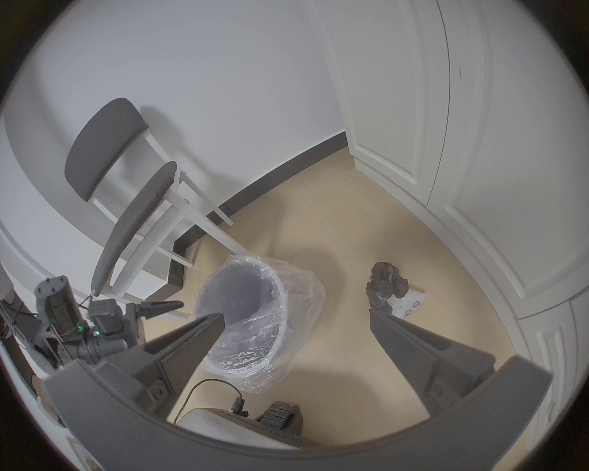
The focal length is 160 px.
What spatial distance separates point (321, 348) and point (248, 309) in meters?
0.22

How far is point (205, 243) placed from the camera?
2.745 feet

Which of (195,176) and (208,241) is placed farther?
(208,241)

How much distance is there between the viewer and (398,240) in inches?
17.71

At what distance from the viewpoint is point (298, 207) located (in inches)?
27.53

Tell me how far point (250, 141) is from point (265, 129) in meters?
0.09

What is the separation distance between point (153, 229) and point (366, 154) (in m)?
0.69

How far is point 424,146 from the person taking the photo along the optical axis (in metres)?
0.27

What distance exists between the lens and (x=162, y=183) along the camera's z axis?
24.8cm

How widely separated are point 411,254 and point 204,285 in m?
0.57

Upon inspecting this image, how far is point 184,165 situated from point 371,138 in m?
0.77

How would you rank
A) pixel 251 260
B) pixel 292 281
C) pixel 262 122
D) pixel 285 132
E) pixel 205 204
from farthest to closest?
pixel 205 204 → pixel 285 132 → pixel 262 122 → pixel 251 260 → pixel 292 281

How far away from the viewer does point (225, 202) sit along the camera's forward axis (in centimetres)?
80.1

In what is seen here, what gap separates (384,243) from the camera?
1.522 ft

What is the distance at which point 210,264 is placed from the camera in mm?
724

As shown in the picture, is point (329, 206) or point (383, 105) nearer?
point (383, 105)

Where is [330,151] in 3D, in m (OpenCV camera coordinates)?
(0.202, -0.476, 0.815)

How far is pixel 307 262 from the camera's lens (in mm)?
538

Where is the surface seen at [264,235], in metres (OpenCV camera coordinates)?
(-0.129, -0.006, 0.687)

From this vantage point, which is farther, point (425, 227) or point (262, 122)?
point (262, 122)

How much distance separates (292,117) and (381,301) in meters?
0.79

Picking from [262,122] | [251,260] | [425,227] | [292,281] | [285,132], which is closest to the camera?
[292,281]

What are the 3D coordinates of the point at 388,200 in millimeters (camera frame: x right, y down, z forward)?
(352, -134, 538)
